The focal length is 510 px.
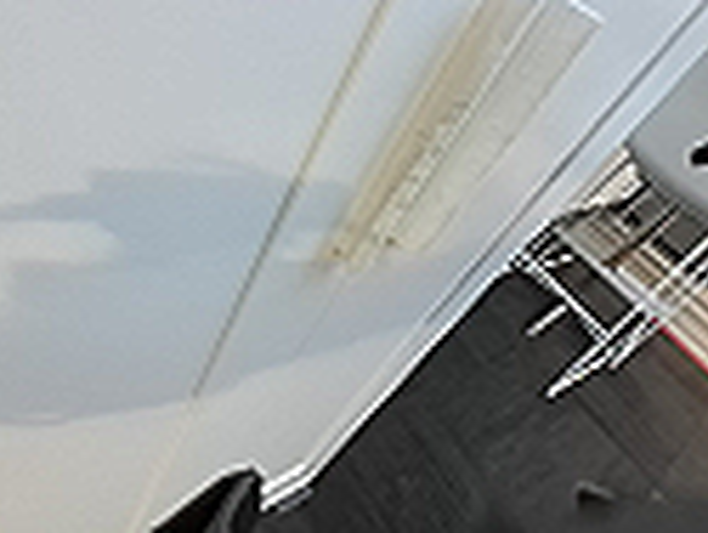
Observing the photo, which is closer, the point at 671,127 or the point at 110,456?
the point at 110,456

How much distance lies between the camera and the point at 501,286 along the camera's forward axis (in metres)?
2.21

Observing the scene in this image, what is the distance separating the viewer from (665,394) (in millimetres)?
2118

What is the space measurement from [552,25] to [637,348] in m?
2.33

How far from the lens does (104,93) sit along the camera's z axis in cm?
19.0

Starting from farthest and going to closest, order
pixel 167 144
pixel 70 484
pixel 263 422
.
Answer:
pixel 263 422, pixel 70 484, pixel 167 144

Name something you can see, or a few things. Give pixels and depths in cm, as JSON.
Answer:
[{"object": "dark floor", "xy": [489, 428], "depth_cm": 158.4}]

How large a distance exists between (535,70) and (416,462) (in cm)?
123.5

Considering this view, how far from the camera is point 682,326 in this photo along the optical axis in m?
2.62

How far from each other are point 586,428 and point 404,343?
4.269ft

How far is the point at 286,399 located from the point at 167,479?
0.561 ft

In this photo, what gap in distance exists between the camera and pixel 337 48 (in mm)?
246

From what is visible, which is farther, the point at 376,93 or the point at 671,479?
the point at 671,479

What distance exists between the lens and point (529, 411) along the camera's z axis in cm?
171.5

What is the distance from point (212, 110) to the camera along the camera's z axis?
229 millimetres

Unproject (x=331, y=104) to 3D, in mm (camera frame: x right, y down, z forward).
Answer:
(-12, -86, 273)

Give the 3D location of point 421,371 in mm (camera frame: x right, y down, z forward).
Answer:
(216, 337, 1638)

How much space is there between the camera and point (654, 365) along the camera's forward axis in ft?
7.36
